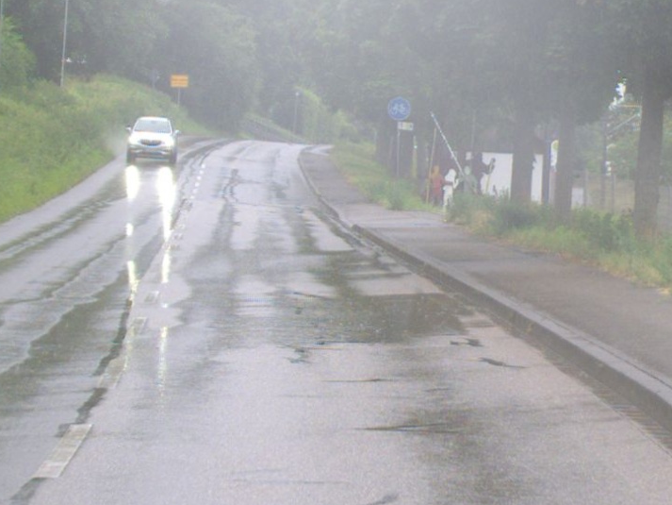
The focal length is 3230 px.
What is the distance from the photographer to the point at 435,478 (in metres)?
15.6

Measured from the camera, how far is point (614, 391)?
2162 centimetres

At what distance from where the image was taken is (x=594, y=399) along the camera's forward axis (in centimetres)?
2060

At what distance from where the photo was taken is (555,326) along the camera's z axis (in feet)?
92.9

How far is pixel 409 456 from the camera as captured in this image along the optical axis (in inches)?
656

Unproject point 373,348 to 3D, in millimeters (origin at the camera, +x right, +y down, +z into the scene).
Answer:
(301, 769, 26001)

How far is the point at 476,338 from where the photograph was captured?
2745 centimetres

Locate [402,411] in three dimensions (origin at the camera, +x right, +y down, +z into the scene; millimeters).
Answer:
(405, 951, 19557)

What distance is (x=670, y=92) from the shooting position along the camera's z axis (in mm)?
45743

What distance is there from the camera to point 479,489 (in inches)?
599

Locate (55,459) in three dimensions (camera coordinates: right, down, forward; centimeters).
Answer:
(-140, 102, 1617)

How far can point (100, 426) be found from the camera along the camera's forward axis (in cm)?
1821
